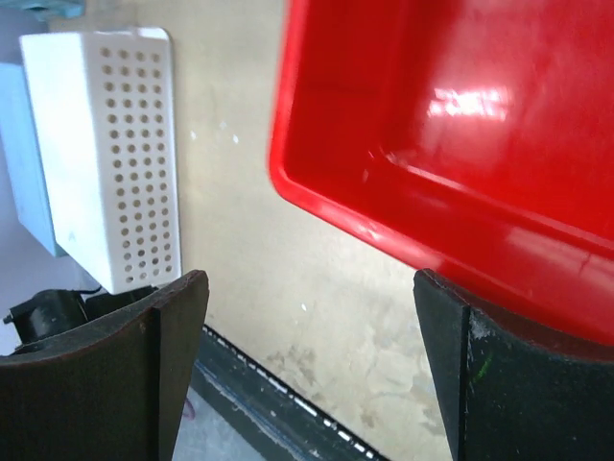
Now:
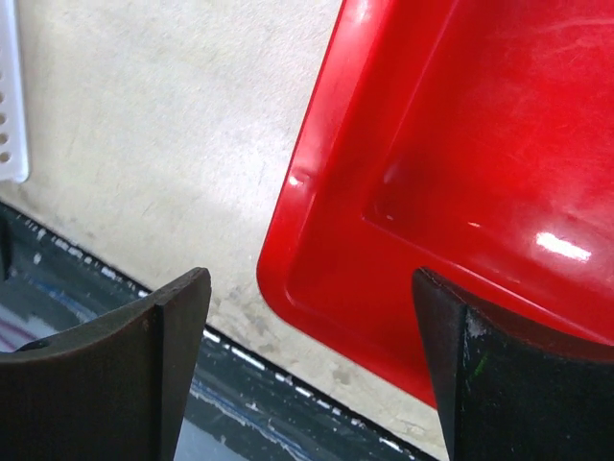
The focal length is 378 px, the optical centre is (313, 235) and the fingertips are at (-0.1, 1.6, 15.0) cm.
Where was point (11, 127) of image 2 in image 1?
[173, 250]
